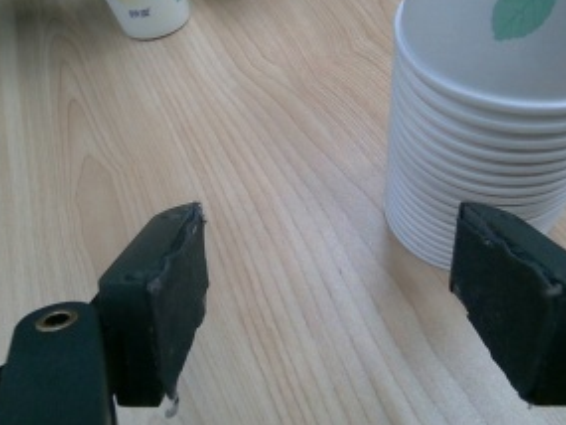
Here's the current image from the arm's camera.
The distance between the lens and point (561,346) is 0.068 metres.
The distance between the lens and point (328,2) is 0.308 metres.
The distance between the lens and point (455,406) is 0.155 metres.
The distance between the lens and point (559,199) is 0.142 metres.
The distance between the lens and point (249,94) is 0.267 metres.
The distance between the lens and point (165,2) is 0.301 metres.
